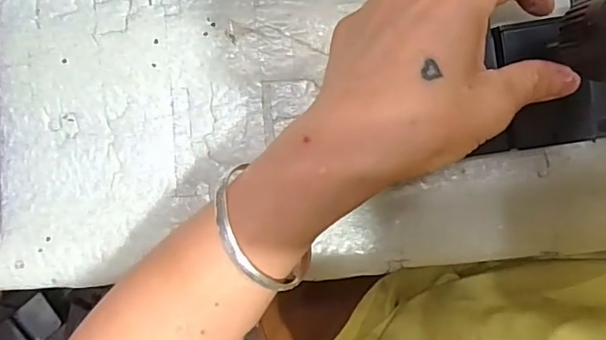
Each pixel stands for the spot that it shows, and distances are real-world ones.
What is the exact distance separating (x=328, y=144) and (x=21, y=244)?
0.204m

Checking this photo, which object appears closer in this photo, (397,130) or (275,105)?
(397,130)

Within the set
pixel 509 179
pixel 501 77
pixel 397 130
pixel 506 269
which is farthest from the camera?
pixel 506 269

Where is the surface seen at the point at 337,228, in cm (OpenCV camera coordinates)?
(1.9, 3.1, 26.8)

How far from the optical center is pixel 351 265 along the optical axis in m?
0.275

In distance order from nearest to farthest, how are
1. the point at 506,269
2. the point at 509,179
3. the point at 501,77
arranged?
the point at 501,77, the point at 509,179, the point at 506,269

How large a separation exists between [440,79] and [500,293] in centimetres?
15.6

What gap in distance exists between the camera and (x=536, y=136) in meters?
0.230

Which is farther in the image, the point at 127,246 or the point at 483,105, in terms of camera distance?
the point at 127,246

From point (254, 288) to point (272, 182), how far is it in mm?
45

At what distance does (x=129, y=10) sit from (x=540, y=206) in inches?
9.71

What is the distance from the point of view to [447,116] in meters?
0.180

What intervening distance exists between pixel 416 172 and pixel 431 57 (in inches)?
1.76

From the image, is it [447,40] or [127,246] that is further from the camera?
[127,246]

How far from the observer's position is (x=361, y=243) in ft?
0.880

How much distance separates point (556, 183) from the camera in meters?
0.253

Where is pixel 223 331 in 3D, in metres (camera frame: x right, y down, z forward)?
(-0.031, 0.065, 0.208)

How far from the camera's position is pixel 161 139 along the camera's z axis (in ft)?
0.908

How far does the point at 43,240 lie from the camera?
0.286 metres

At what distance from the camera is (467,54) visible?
18.2 centimetres

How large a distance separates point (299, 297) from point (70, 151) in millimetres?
262

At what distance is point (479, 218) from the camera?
0.855 feet

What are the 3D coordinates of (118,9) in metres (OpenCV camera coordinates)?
(-0.103, -0.090, 0.273)
